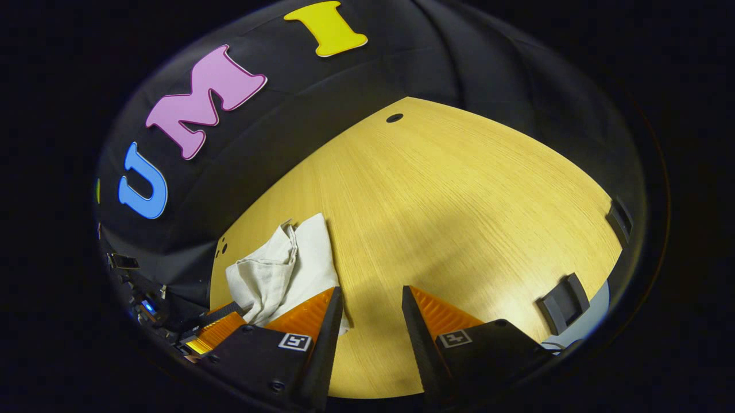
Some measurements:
measured depth of pixel (320, 124) - 54.4cm
pixel (406, 230) depth estimate - 26.5cm
far object pixel (409, 221) vs pixel (273, 228) - pixel (273, 228)
d(pixel (320, 124), pixel (406, 230)) - 50.6cm
